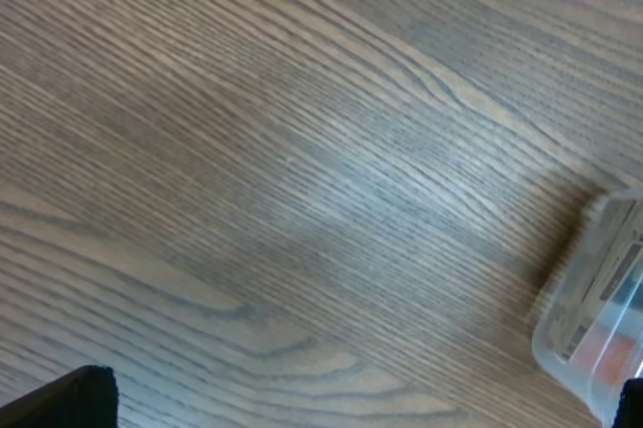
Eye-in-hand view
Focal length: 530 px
- How far are the gripper fingertips from the container seen at (622, 290)? I need it in m.
- 0.177 m
